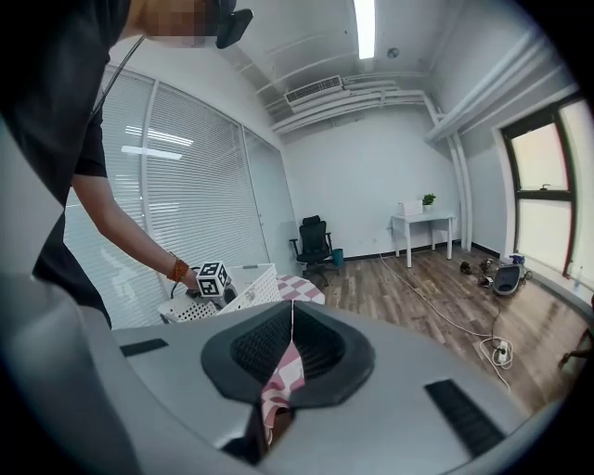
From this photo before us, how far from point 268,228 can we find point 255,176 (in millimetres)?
670

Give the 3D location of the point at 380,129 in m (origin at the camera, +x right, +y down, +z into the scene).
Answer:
(1.562, -1.911, 1.988)

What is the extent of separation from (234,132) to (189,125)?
607 mm

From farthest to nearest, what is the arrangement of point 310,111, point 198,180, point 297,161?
1. point 297,161
2. point 310,111
3. point 198,180

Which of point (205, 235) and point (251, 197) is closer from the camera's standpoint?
point (205, 235)

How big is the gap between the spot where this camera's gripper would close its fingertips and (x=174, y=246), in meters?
0.952

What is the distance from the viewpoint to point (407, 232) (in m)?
1.682

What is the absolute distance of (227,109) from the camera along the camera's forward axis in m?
1.199

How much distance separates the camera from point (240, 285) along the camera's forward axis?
0.577m

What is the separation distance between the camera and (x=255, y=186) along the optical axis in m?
1.609

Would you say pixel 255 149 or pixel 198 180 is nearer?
pixel 198 180

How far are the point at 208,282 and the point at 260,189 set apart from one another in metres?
1.541

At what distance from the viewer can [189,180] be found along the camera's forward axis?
842 millimetres

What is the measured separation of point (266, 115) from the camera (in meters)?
2.100

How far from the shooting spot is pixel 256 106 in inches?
70.76

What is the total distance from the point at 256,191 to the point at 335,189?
1523 millimetres

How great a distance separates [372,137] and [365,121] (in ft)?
1.173

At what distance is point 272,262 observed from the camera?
5.578ft

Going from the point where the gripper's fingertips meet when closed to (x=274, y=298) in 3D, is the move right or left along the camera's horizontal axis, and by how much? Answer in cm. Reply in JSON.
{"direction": "left", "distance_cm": 7.1}

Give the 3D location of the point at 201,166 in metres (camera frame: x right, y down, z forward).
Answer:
(-0.754, -0.538, 0.941)

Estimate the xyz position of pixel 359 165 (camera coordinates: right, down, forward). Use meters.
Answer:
(1.152, -1.226, 2.264)

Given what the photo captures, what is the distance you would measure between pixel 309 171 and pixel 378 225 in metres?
1.655

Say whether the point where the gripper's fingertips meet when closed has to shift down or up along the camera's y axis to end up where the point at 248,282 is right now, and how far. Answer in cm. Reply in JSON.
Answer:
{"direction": "down", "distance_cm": 15.9}

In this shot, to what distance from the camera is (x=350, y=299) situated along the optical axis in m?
1.533

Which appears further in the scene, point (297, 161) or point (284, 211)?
point (297, 161)

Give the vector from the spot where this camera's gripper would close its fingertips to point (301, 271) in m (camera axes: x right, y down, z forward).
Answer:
(0.105, 0.647, 2.420)

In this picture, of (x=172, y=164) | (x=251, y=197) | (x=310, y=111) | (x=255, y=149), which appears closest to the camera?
(x=172, y=164)
